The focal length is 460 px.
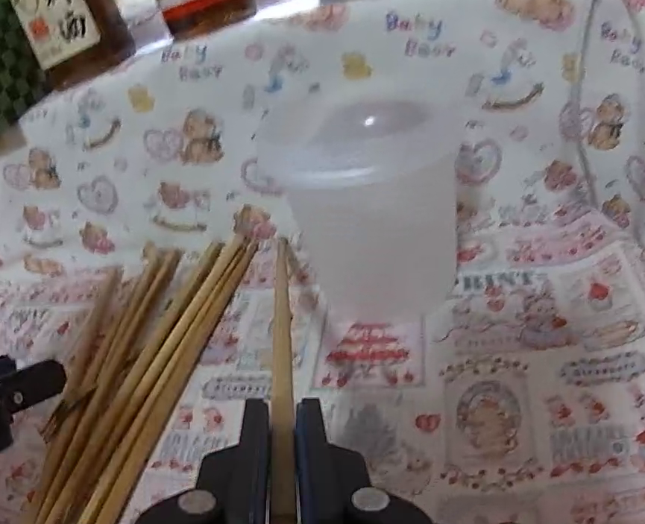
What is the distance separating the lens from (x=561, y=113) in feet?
0.796

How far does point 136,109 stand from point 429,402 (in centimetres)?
23.9

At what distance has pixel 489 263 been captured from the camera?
0.251 meters

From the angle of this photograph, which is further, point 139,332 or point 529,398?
point 139,332

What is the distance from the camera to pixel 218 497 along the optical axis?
2.86 inches

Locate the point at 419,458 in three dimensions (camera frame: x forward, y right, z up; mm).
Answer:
(168, 40, -77)

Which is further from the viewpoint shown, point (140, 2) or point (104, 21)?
point (140, 2)

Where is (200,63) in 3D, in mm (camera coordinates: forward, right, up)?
(243, -69, 117)

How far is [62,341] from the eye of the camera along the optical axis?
283 mm

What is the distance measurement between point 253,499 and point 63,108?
290 millimetres

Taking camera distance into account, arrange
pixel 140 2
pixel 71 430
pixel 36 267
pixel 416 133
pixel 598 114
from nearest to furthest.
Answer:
1. pixel 416 133
2. pixel 71 430
3. pixel 598 114
4. pixel 140 2
5. pixel 36 267

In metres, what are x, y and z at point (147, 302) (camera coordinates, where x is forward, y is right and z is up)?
(0.284, -0.115, -0.026)

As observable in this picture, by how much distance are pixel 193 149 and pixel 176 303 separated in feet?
0.329

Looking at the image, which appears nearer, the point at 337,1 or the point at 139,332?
the point at 337,1

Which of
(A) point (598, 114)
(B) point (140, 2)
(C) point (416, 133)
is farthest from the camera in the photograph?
(B) point (140, 2)

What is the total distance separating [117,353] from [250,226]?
4.98 inches

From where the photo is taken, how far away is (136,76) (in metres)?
0.249

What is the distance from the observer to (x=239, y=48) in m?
0.238

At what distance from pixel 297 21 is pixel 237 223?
146 millimetres

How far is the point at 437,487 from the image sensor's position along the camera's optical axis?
15.6 centimetres

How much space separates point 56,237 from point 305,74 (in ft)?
0.795

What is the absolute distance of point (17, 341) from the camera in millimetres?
297

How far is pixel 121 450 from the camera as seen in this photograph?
0.637 ft
